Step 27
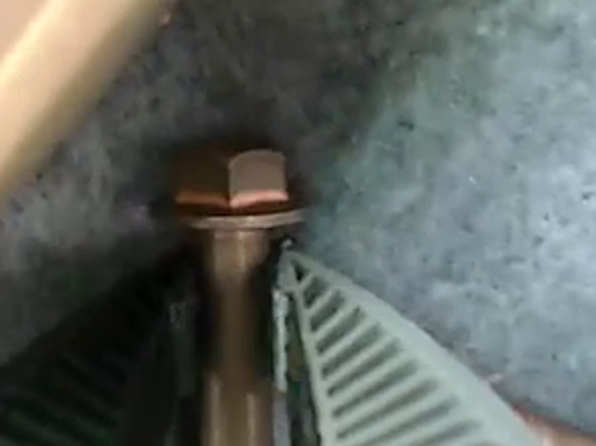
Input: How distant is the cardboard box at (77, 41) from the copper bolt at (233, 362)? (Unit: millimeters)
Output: 63 mm
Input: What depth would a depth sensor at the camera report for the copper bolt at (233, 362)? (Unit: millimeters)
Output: 122 mm
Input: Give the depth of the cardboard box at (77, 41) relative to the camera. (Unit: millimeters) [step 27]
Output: 68 mm
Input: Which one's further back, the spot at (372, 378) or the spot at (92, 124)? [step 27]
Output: the spot at (92, 124)
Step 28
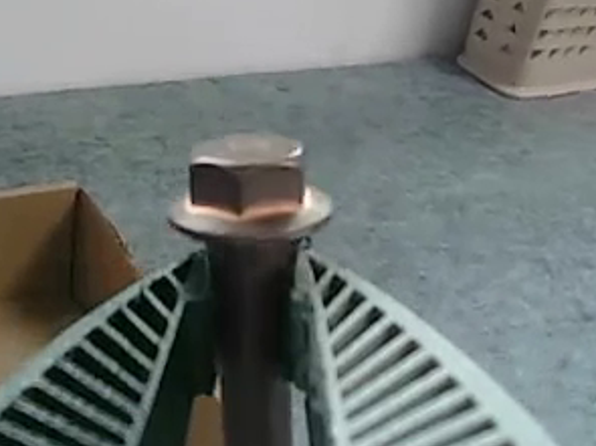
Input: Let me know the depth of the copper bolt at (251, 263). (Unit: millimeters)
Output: 117 mm
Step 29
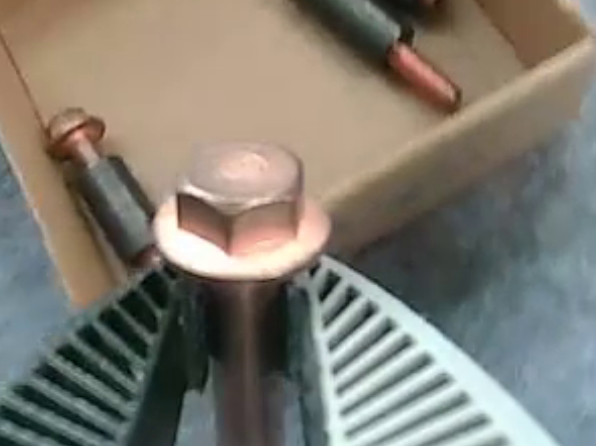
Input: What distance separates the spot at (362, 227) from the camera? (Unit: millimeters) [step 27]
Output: 128 mm
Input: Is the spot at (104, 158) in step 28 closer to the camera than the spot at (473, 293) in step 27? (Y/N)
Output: N
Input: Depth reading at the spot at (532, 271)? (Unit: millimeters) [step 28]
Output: 476 mm
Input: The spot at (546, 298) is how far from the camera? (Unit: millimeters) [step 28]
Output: 460 mm
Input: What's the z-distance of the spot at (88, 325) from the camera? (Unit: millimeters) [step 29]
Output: 111 mm
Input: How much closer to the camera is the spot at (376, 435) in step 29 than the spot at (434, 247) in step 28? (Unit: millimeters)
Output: 386 mm
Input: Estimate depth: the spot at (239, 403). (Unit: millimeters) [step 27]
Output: 123 mm
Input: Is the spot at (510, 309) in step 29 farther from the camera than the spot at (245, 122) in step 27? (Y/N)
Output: Y
